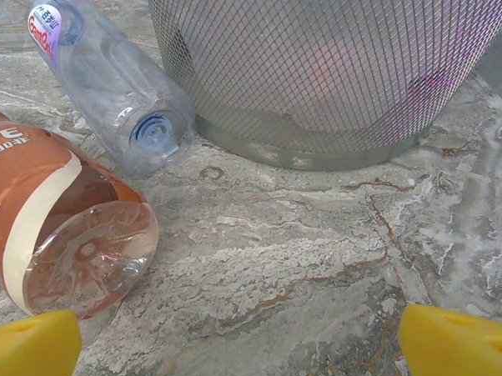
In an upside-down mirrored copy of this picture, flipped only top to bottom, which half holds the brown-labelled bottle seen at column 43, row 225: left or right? left
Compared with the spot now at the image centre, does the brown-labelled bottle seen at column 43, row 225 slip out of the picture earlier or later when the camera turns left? later
